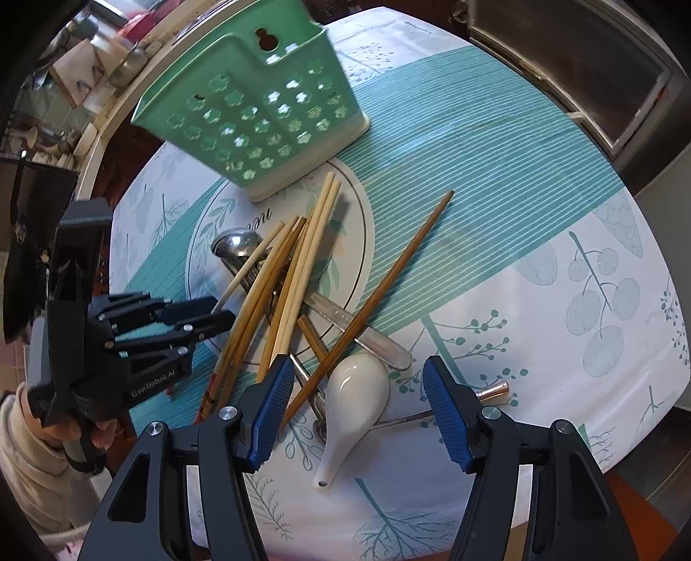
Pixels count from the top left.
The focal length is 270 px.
[INFO] the spot at (x=572, y=249) distance from viewpoint: 14.0 cm
[INFO] the spot at (x=468, y=319) distance from viewpoint: 16.4 cm
[INFO] real distance the spot at (x=261, y=311) to the spot at (x=572, y=249): 24.4 cm
[INFO] farthest of the spot at (x=407, y=373) and the spot at (x=204, y=351): The spot at (x=204, y=351)
[INFO] depth of the spot at (x=384, y=132): 19.9 cm
[INFO] lens-to-spot at (x=323, y=492) distance: 18.3 cm
[INFO] the spot at (x=261, y=311) depth value: 20.7 cm
